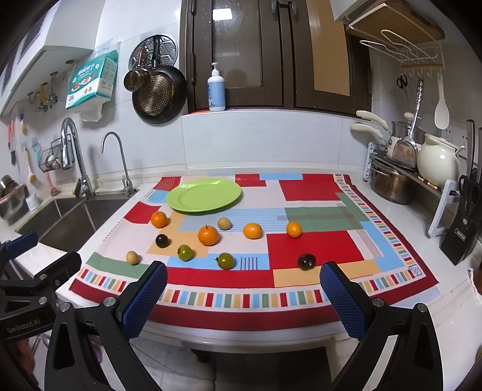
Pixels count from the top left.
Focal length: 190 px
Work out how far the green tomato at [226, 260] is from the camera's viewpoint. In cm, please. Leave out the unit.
28.9
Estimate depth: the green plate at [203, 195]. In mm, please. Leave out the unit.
538
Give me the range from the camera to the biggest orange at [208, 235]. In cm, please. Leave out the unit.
33.7
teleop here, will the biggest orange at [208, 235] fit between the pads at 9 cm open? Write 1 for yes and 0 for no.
1
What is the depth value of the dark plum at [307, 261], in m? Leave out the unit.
0.276
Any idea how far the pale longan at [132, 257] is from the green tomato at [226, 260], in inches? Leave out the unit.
7.0
